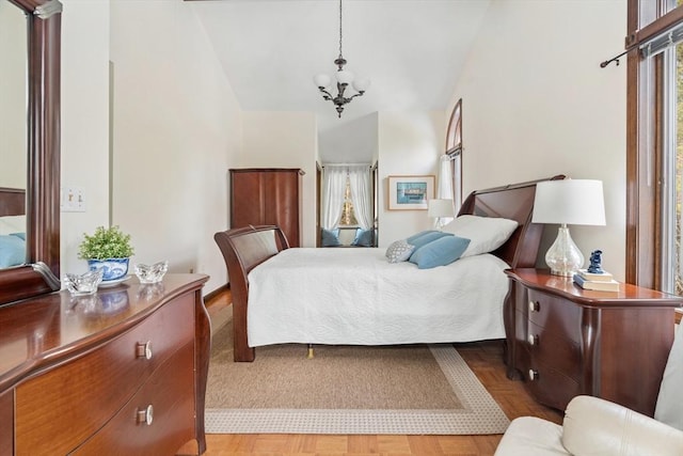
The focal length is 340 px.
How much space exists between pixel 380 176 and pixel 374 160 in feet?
4.12

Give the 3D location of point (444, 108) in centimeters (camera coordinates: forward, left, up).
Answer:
(548, -168, 195)

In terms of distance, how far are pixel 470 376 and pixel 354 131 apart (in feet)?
16.9

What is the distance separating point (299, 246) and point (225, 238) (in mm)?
2857

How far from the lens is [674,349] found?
1182 mm

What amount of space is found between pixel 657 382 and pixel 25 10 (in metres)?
2.73

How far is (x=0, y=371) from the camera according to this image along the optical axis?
1.81 ft

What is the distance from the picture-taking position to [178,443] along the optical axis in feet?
4.06

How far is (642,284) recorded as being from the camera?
180 cm

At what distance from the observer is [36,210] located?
3.59ft

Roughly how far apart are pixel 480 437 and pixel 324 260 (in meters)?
1.62

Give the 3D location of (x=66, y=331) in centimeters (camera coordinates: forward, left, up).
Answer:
(75, 61, -23)

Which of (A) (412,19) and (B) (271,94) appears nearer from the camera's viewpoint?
(A) (412,19)

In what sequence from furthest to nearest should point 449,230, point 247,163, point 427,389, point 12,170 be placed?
point 247,163 > point 449,230 > point 427,389 > point 12,170

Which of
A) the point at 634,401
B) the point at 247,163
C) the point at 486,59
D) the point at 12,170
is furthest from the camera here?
the point at 247,163

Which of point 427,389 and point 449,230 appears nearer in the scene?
point 427,389

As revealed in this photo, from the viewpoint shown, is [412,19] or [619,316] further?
[412,19]

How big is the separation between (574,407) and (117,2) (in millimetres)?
3630

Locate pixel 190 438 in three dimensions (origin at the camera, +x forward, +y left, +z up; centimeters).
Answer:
(133, 60, -83)

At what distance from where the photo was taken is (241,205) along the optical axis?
505 cm

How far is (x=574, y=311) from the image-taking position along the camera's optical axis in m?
1.50

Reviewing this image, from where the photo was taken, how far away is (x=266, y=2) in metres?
3.79

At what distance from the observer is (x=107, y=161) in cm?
152
